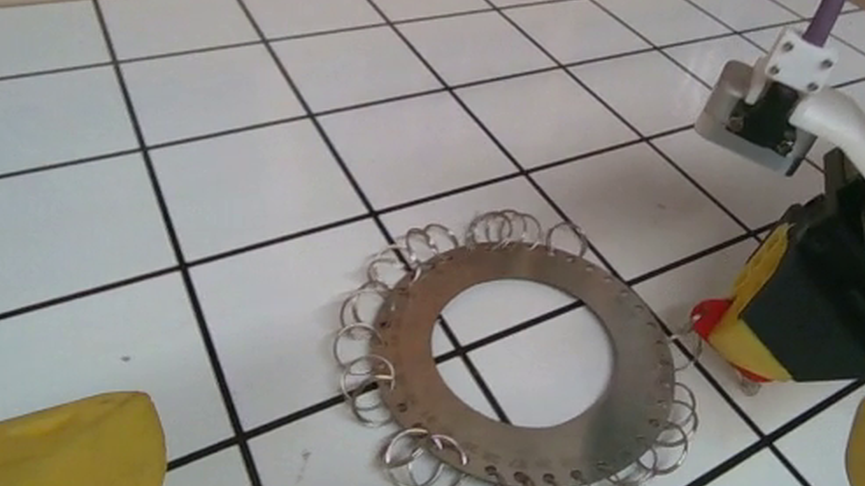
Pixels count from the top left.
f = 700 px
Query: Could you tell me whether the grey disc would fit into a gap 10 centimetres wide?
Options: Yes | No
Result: No
